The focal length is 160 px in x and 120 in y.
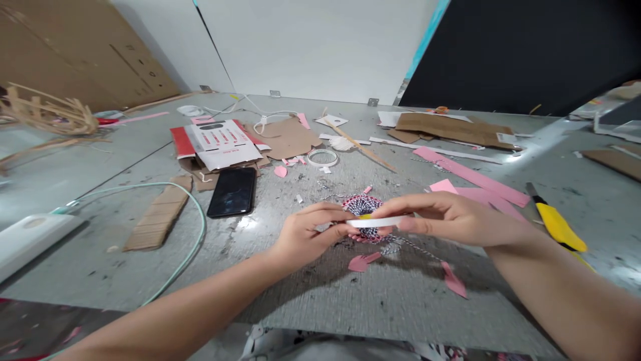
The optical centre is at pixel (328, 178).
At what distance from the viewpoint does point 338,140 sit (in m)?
0.48

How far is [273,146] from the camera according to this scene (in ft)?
1.58

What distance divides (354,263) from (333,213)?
0.13 metres

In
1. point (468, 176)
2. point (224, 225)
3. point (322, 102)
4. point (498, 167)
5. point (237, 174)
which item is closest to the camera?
point (224, 225)

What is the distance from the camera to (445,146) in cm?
54.6

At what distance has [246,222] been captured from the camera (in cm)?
29.9

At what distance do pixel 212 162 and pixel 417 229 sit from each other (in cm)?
45.7

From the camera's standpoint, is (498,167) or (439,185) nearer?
(439,185)

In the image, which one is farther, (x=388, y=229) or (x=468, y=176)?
(x=468, y=176)

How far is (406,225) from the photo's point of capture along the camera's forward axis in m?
0.16

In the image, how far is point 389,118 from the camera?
648 millimetres

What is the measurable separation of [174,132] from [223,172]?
0.876ft

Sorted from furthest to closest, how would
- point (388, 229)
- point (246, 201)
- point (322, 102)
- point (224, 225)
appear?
point (322, 102) > point (246, 201) > point (224, 225) > point (388, 229)

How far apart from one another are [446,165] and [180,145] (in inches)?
29.09

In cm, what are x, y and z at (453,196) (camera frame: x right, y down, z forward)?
(12.7, 2.4, 16.1)

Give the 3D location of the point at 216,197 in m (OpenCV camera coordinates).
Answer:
(-0.233, 0.049, 0.325)

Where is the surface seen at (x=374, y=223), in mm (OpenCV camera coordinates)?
(54, 70, 188)

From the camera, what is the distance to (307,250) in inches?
7.42

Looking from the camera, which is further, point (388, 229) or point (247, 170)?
point (247, 170)

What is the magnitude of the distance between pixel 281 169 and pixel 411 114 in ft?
1.96

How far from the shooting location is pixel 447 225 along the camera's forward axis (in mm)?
149

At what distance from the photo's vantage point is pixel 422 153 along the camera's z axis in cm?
50.3

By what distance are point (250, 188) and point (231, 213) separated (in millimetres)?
75
